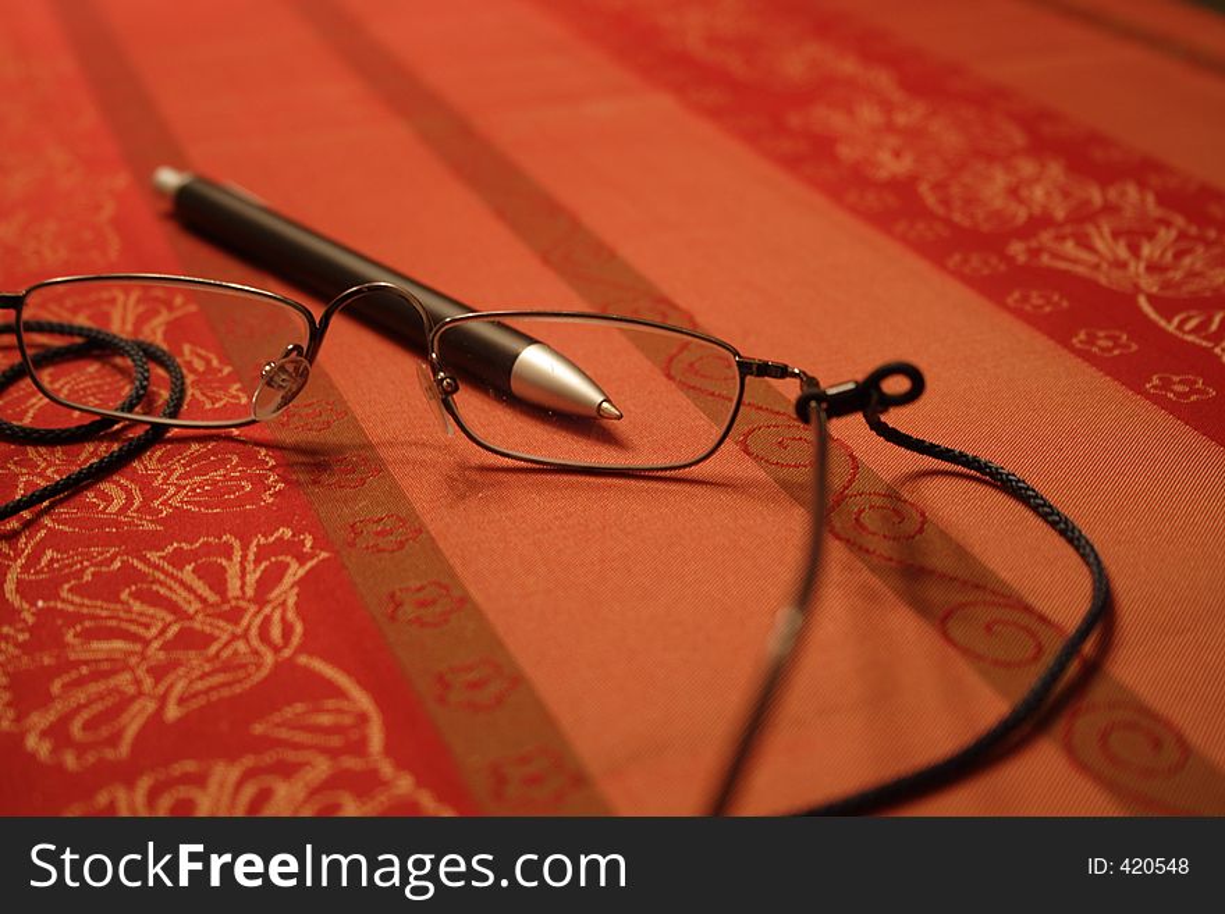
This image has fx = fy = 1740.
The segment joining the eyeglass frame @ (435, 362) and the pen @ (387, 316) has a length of 3.1 cm.
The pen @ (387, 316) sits 30.5 cm from the camera.
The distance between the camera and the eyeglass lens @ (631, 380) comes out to 29.4 cm.
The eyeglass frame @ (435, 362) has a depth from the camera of 27.7 cm.
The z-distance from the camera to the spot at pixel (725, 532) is 26.0 cm.
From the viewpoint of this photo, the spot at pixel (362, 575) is 25.5 cm away.
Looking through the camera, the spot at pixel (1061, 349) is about 30.5 cm away.
